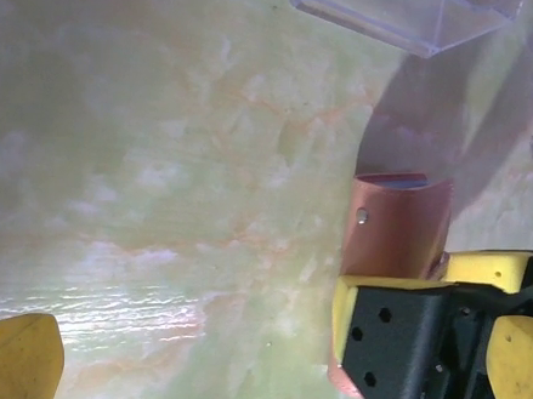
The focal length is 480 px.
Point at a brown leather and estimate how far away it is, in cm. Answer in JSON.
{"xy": [398, 243], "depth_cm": 23.2}
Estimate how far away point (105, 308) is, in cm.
16.9
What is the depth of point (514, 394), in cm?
8.6
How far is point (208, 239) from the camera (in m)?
0.192
